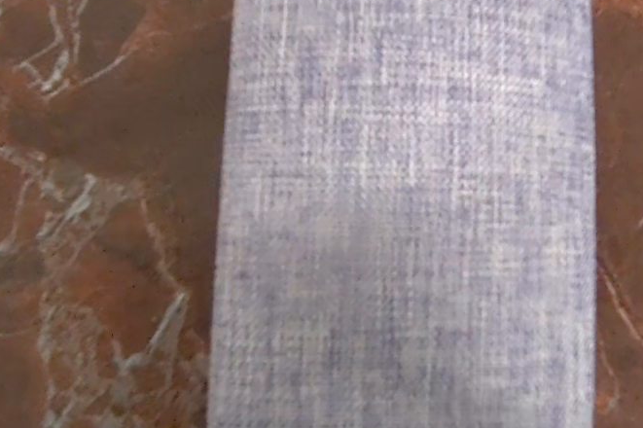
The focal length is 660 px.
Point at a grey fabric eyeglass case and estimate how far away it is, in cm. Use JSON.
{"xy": [402, 328], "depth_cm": 9.2}
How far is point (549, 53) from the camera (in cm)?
10.4
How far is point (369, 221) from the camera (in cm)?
9.4
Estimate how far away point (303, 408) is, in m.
0.09
